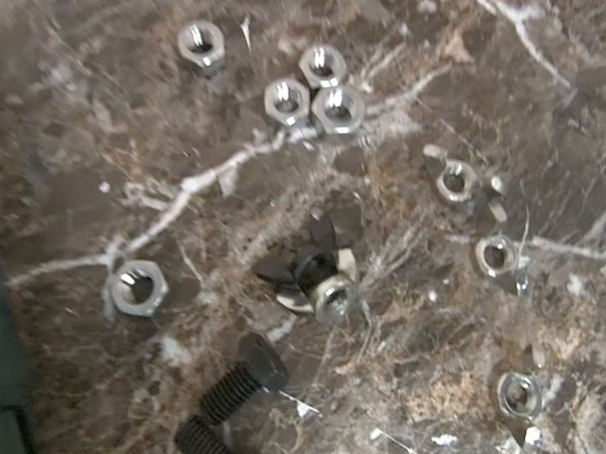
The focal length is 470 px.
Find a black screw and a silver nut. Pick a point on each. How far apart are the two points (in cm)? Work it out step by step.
Black screw: pixel (258, 372), depth ≈ 17.5 cm
Silver nut: pixel (138, 286), depth ≈ 19.9 cm
Difference in the image plane ≈ 6.1 cm
Depth difference = 19.9 − 17.5 = 2.4 cm
Straight-line distance = √(difference in the image plane² + depth difference²) = √(6.1² + 2.4²) = 6.6 cm
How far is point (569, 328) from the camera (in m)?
0.21
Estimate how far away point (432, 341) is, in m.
0.20
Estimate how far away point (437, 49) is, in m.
0.24
